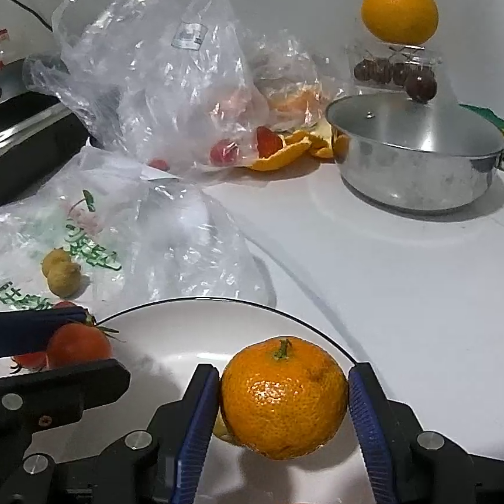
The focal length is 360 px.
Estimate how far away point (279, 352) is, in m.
0.111
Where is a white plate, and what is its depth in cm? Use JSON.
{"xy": [166, 337], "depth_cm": 17.6}
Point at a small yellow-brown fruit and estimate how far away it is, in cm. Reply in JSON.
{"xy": [65, 273], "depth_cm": 22.4}
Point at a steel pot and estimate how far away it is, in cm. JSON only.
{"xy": [410, 154], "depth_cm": 23.8}
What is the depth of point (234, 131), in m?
0.323
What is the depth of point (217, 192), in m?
0.327
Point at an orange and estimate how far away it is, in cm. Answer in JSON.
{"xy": [283, 389], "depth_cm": 10.2}
